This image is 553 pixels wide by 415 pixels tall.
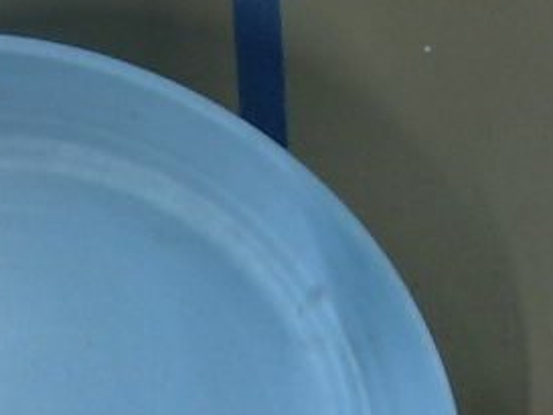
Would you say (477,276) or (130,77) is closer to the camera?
(130,77)

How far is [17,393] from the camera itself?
215 millimetres

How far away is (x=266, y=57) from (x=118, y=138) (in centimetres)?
3.6

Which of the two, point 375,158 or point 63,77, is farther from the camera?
point 375,158

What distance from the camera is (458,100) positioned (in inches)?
7.83

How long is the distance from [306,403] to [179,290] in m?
0.038

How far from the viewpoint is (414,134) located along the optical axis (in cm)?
20.1

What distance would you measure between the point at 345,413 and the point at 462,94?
0.241 feet

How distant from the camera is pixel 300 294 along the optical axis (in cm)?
19.8

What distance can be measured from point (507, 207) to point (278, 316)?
55mm

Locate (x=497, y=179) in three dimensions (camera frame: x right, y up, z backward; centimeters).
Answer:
(4.7, 0.6, -20.2)

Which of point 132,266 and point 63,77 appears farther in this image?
point 132,266

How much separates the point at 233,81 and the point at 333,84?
0.021 meters

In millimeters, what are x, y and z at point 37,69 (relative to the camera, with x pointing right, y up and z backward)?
(-45, 26, -178)

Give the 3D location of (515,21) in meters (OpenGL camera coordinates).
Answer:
(0.049, 0.038, -0.195)

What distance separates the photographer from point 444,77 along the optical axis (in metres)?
0.198

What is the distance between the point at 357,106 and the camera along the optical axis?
0.656 feet

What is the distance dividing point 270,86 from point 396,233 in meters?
0.042

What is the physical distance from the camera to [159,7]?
7.79 inches

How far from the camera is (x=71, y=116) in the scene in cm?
18.6

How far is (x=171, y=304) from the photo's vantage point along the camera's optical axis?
0.680 ft
